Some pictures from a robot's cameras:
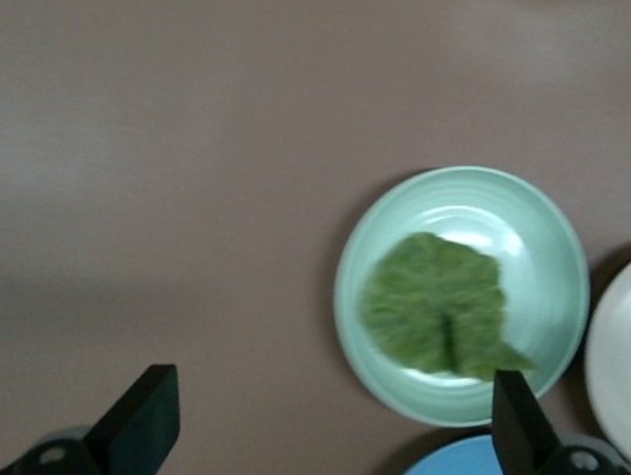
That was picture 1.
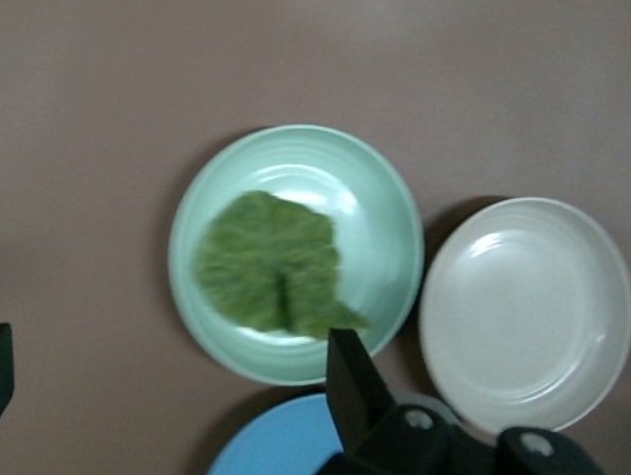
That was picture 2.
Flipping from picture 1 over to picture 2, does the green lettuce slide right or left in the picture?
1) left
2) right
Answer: 1) left
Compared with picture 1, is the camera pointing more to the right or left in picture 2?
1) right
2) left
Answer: 1) right
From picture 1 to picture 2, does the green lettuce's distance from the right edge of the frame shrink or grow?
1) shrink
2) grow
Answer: 2) grow
